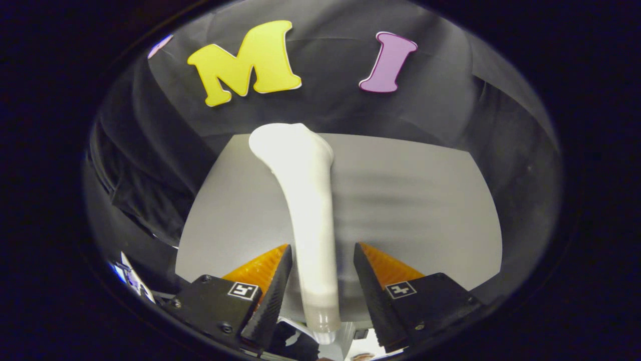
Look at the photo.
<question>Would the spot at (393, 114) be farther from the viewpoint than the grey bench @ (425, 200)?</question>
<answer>yes</answer>
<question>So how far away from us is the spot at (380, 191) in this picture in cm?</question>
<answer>~20.2 cm</answer>
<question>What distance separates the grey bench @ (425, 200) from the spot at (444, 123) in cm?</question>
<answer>~59.4 cm</answer>
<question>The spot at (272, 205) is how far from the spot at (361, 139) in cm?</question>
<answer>~18.8 cm</answer>
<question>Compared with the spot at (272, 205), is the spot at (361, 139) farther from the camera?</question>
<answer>yes</answer>
